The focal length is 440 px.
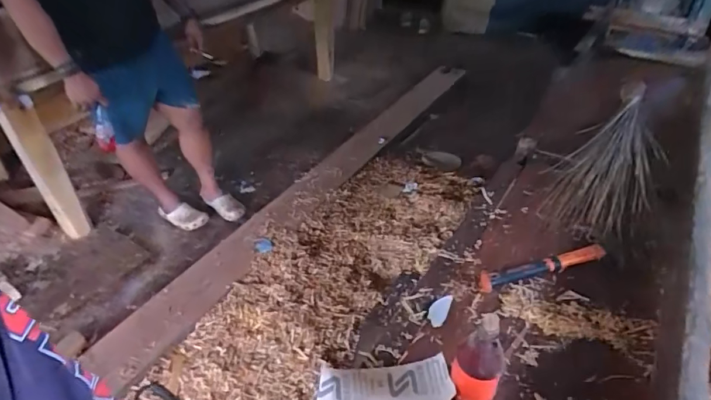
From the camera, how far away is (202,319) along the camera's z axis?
1666mm

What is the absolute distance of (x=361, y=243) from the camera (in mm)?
1951

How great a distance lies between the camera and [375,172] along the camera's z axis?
2.337 m

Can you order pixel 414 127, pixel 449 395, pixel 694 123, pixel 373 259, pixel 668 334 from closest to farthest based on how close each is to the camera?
pixel 449 395, pixel 668 334, pixel 694 123, pixel 373 259, pixel 414 127

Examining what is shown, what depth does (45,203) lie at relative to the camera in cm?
210.6

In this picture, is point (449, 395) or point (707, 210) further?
point (707, 210)

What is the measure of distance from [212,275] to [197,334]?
0.921ft

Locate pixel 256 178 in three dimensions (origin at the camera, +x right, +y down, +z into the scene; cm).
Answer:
(-55.5, -12.3, 247.6)

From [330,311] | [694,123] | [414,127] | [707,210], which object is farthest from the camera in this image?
[414,127]

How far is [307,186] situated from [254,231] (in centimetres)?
41.2

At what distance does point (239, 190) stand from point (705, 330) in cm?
217.1

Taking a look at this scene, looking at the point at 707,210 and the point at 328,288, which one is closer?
the point at 707,210

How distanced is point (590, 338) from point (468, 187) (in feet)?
4.400

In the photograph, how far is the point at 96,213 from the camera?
2.300 metres

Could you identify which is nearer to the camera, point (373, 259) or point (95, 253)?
point (373, 259)

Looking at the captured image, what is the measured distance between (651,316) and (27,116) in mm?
2126

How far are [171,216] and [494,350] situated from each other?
1915 mm

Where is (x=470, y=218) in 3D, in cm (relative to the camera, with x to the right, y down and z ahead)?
(26.5, 4.2, 101.9)

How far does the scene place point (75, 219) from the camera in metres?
2.048

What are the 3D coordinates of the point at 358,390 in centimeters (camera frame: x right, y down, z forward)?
(0.4, 30.1, 69.9)

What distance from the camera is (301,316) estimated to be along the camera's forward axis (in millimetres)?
1646

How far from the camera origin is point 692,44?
1.645m

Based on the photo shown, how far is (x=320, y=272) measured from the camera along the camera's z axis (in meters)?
1.811
